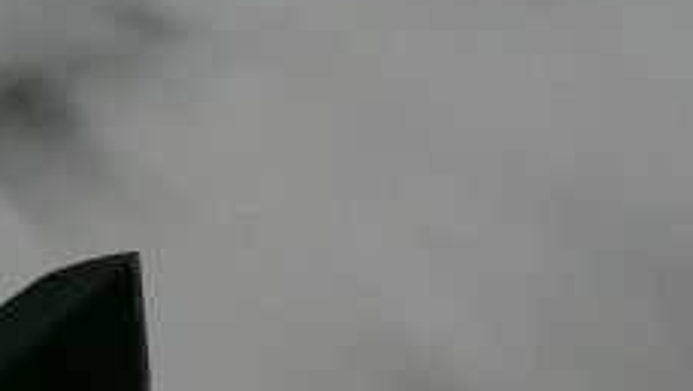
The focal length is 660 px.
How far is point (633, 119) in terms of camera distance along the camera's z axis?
20.7 cm

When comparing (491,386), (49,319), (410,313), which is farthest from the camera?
(410,313)

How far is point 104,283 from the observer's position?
0.085 meters

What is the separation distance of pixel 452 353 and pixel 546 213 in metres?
0.053

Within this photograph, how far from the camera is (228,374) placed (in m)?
0.207

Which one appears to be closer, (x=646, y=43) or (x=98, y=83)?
(x=646, y=43)

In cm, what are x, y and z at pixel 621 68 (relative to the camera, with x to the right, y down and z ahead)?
(9.6, -4.4, 22.4)

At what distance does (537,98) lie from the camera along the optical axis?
23.1cm

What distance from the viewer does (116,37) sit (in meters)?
0.391

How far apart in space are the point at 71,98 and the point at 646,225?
0.992ft

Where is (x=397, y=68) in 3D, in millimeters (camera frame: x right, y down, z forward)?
(22, -52, 272)

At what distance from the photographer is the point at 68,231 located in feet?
0.947

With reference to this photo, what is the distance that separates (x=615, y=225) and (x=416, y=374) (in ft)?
0.236

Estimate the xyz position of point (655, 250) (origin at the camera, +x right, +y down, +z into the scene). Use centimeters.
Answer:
(8.6, 1.5, 17.6)

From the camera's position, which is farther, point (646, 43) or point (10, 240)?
point (10, 240)

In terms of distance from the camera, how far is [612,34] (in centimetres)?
23.6

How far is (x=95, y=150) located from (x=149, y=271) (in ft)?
0.320

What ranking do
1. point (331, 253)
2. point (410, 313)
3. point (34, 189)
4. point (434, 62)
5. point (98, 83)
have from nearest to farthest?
1. point (410, 313)
2. point (331, 253)
3. point (434, 62)
4. point (34, 189)
5. point (98, 83)

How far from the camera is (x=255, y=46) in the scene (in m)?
0.325

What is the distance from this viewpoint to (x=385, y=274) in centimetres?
20.8

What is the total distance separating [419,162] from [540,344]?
8.4 centimetres

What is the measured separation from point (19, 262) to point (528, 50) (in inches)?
8.96
